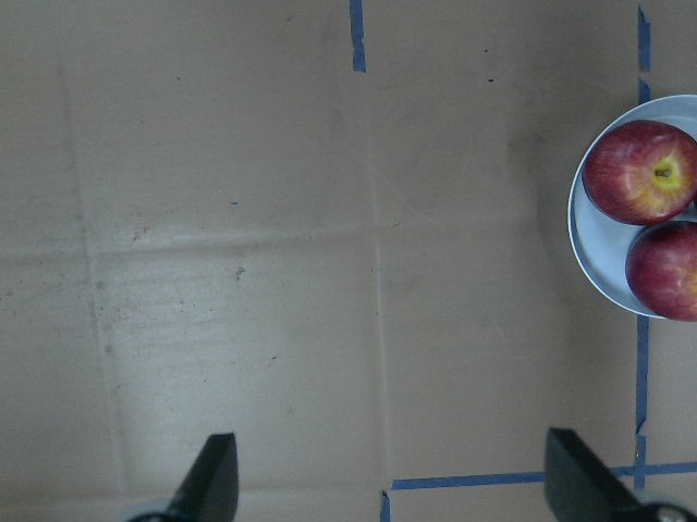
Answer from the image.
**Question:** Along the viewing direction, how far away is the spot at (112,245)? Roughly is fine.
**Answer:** 17 inches

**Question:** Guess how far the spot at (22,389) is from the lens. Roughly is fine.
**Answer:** 18 inches

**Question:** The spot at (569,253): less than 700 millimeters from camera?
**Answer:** yes

